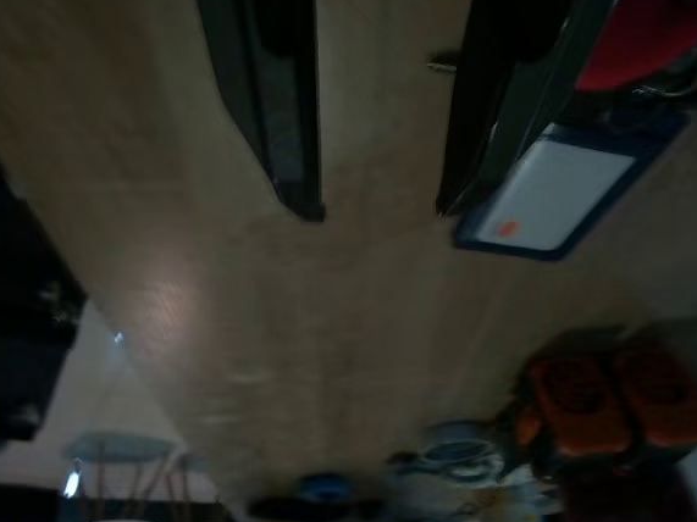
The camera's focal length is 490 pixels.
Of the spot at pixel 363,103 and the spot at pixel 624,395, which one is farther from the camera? spot at pixel 624,395
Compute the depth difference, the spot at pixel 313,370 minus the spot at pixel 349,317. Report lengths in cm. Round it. 7
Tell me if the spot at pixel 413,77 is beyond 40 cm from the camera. nope
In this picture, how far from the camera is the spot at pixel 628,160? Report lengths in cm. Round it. 24
